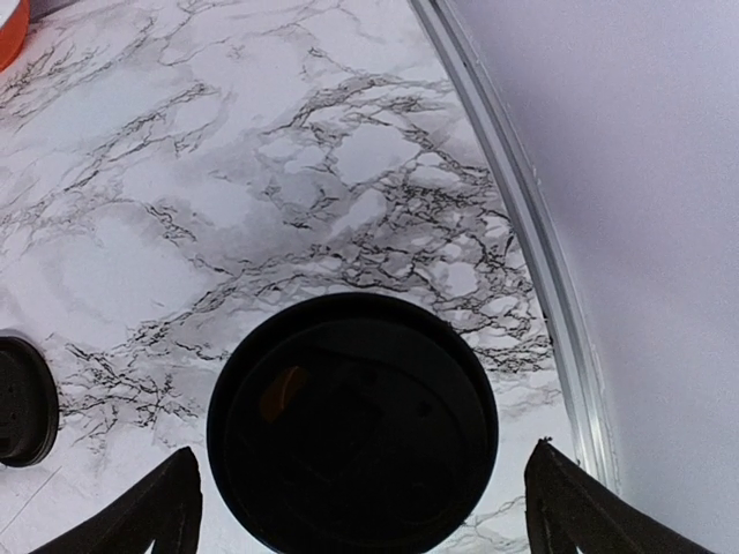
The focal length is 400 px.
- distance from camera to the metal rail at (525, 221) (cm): 26.7
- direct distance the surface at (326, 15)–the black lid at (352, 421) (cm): 30.4
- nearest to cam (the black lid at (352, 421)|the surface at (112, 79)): black lid at (352, 421)
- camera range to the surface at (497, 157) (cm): 27.3
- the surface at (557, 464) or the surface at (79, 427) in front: surface at (557, 464)
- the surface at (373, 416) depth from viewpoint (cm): 10.1
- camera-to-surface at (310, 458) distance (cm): 9.7
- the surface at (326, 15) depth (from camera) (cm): 27.5
